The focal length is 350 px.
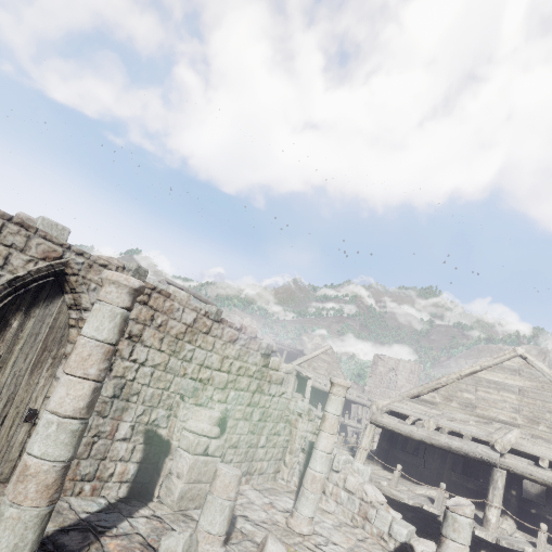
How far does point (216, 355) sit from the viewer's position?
953 cm

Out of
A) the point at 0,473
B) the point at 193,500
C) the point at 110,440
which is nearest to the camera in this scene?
the point at 0,473

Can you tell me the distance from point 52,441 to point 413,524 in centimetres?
1401

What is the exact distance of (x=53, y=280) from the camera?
686 cm

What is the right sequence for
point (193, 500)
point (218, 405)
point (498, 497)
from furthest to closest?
1. point (498, 497)
2. point (218, 405)
3. point (193, 500)

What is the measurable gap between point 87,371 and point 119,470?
172 inches

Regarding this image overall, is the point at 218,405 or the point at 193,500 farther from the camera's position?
the point at 218,405

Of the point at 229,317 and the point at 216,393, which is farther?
the point at 229,317

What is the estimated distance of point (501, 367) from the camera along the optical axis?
538 inches

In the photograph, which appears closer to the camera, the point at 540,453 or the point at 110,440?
the point at 110,440

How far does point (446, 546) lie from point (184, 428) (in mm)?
6187

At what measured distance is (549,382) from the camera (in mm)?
12496

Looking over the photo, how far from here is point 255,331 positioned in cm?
1056

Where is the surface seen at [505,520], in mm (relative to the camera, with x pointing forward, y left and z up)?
(11098, -7697, -8208)

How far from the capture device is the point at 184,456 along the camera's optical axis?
316 inches

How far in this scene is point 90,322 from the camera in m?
4.74

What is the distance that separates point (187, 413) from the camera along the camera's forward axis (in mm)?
8466

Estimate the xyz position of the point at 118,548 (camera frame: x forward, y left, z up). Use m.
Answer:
(5.55, 2.58, -4.50)

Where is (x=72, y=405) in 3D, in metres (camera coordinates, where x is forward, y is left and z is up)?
(4.40, 2.60, -1.67)

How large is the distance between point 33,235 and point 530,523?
53.9 feet

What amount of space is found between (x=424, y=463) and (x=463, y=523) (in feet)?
25.1

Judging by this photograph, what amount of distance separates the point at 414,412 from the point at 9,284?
1360 centimetres

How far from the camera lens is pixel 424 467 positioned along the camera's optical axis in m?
13.6
